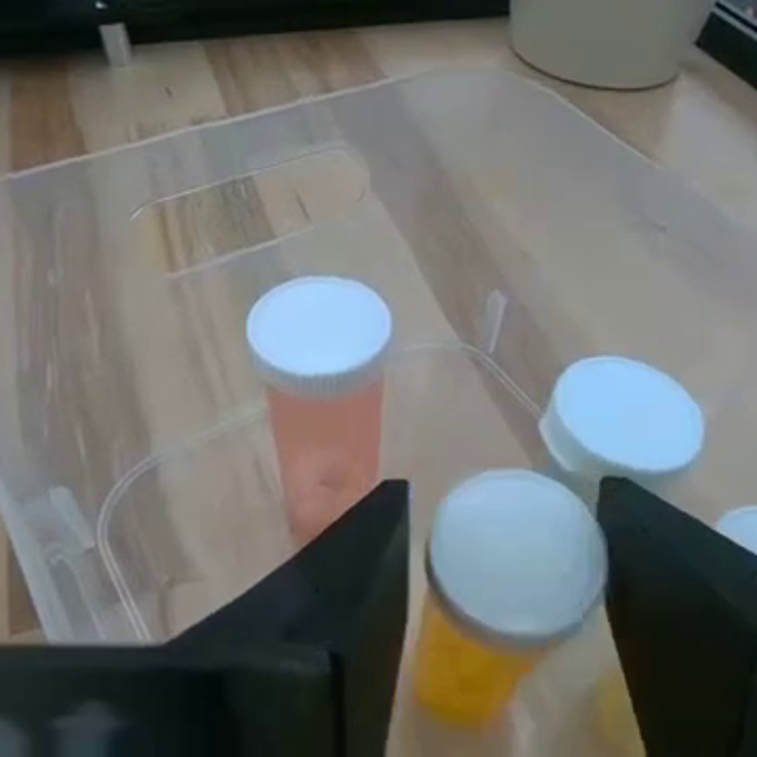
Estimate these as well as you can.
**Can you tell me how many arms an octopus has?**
An octopus has eight arms.

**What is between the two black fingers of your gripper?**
A yellow-orange bottle with a white lid is between them.

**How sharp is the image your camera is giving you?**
Somewhat soft and blurry

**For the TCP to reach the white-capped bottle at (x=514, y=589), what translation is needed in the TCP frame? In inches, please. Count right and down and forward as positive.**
(0.1, 0.1, -0.8)

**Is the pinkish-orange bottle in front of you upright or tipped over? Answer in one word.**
Upright

